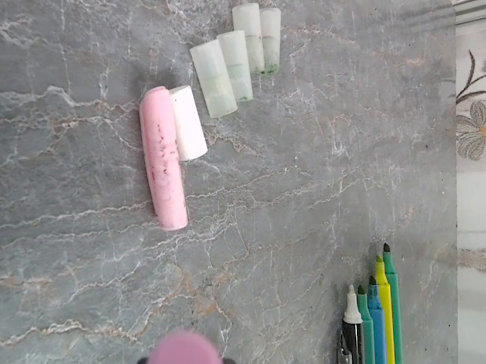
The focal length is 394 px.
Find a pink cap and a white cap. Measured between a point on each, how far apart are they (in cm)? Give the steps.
Pink cap: pixel (165, 159), depth ~ 16.9 cm
White cap: pixel (188, 123), depth ~ 18.2 cm
Offset in the image plane ~ 1.8 cm
Depth offset = 18.2 - 16.9 = 1.3 cm
Distance = sqrt(offset in the image plane**2 + depth offset**2) = sqrt(1.8**2 + 1.3**2) = 2.2 cm
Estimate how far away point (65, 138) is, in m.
0.152
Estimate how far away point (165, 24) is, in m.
0.192
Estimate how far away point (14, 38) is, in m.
0.140
